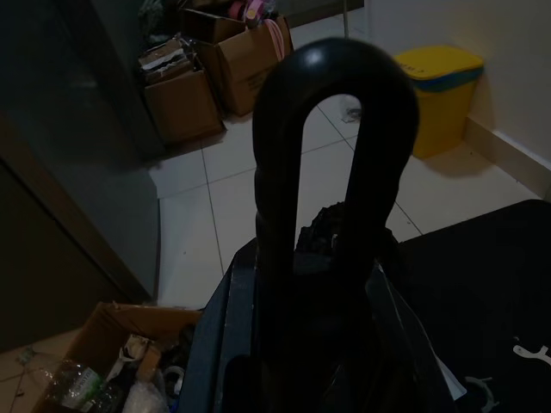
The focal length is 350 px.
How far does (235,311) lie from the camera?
2.63 inches

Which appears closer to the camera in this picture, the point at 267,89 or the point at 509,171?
the point at 267,89

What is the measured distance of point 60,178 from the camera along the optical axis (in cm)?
58.3

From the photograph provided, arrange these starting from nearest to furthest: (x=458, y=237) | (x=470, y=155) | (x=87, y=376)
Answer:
(x=87, y=376)
(x=458, y=237)
(x=470, y=155)

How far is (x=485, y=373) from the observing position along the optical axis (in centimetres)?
56.7

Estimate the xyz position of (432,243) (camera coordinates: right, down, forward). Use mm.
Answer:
(364, 84, 796)

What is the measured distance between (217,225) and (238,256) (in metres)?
0.914

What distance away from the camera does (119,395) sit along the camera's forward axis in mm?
569

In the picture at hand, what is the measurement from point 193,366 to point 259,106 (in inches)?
1.92

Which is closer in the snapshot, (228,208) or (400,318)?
(400,318)

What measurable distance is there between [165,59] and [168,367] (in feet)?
3.285

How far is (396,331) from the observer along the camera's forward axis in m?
0.066

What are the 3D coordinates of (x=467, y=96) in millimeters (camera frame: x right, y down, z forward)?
(521, -300, 925)

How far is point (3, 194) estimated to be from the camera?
55.9 cm

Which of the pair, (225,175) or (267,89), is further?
(225,175)

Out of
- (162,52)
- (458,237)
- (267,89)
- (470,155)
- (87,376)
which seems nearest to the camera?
(267,89)

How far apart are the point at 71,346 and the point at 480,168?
3.436ft

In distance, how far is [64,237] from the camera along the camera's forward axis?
63.7cm

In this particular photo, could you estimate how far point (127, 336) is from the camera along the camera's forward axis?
0.704 m

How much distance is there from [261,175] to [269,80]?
0.017 m

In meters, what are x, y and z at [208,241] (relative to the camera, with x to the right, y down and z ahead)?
(-0.187, 0.095, 0.948)

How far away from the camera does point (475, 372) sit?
1.877 feet

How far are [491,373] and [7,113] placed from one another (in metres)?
0.865
